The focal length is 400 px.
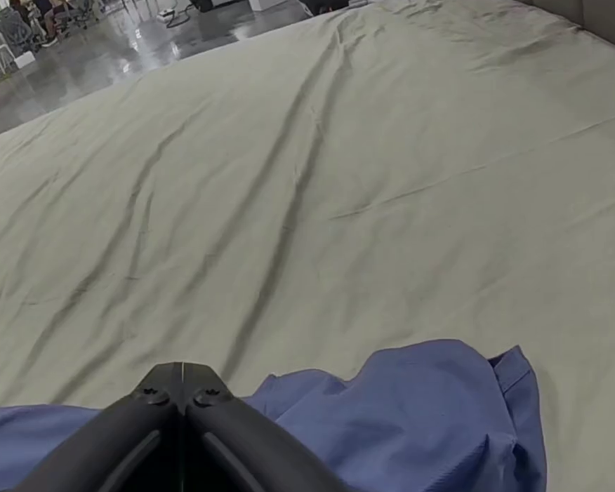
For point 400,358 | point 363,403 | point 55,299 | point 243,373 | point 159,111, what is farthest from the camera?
point 159,111

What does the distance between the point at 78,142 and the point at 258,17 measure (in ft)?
9.002

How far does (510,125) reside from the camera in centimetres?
47.5

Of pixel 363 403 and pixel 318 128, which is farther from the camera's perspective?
pixel 318 128

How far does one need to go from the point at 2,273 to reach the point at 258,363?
39.0 centimetres

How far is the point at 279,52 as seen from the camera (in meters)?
0.811

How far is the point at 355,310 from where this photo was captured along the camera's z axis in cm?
33.7

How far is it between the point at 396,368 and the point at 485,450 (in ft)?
0.291

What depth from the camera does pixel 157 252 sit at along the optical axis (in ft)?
1.370

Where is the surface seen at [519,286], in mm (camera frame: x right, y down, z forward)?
(186, 37, 323)

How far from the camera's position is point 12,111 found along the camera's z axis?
2.827m

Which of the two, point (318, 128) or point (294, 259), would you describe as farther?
point (318, 128)

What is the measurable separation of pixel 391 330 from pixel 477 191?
18.7cm

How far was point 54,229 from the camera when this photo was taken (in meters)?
0.485

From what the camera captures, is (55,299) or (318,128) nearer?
(55,299)

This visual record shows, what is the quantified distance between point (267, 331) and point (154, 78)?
80.2 cm

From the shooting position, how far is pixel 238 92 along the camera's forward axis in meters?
0.695

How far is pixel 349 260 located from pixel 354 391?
0.156 m

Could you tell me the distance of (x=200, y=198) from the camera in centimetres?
47.7

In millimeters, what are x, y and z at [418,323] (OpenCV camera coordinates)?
(92, 62, 319)

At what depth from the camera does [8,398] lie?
294 mm

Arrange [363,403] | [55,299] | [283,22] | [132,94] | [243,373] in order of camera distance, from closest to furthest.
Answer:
[363,403] → [243,373] → [55,299] → [132,94] → [283,22]

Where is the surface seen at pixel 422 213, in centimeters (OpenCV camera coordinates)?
(11.8, -3.0, 40.2)
